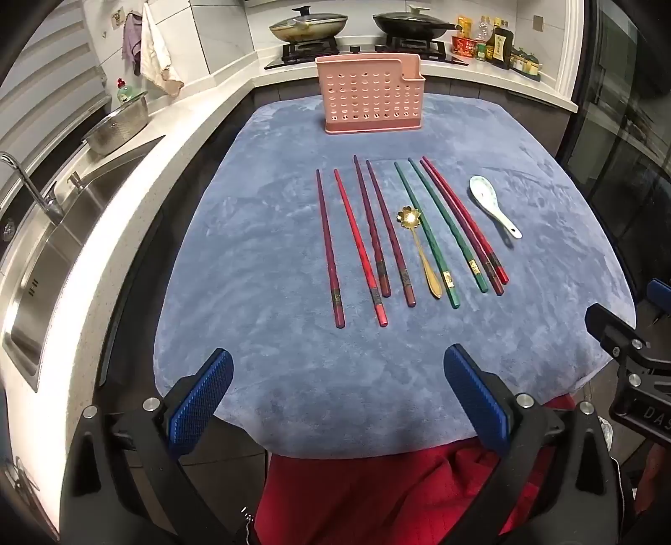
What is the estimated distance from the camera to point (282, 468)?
0.671ft

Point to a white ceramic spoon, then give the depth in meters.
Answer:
(493,203), 0.290 meters

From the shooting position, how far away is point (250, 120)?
516 mm

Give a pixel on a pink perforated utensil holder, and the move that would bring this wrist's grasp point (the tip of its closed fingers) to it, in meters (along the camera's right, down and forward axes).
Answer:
[369, 97], offset (0.057, -0.332, 0.232)

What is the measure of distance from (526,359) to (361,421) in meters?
0.169

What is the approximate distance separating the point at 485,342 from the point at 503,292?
63 mm

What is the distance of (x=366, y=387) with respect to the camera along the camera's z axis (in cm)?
20.6

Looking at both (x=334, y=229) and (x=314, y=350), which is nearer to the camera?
(x=314, y=350)

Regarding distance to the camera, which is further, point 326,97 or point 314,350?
point 326,97

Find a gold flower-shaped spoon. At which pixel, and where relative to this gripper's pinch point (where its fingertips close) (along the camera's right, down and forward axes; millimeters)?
[417,247], offset (89, -62, 145)

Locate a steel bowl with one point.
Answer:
(119, 124)

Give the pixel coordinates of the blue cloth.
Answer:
(251, 356)

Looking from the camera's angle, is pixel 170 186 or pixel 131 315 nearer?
pixel 131 315

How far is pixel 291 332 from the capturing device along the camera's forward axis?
0.239 meters

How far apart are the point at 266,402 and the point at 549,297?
0.321m

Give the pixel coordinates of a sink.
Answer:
(55, 251)

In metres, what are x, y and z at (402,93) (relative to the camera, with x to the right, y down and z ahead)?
(0.115, -0.309, 0.357)

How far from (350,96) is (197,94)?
0.664 m

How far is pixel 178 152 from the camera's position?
1.184 feet

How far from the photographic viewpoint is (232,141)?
572mm

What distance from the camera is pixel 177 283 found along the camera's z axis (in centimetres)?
28.5

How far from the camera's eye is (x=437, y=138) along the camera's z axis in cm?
39.8

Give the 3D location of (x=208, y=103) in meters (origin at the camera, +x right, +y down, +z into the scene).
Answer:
(-0.343, -0.453, 0.519)
